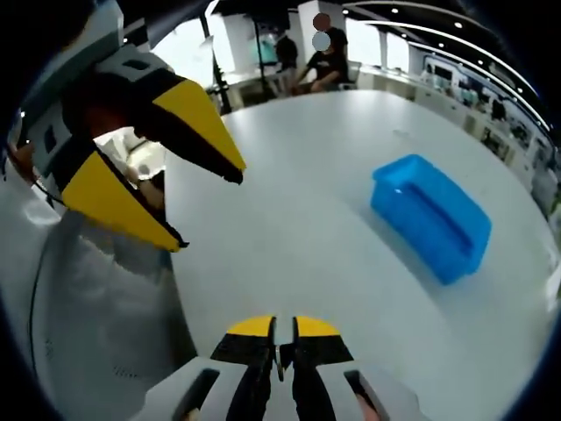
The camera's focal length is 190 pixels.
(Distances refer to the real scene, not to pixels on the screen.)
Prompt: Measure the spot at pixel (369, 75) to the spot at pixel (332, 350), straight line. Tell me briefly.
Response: Roughly 122.7 in.

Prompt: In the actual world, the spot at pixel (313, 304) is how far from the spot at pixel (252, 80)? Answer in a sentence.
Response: The distance is about 81.3 in.

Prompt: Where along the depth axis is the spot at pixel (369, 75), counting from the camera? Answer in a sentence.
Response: The camera is 72.4 in from the spot at pixel (369, 75).

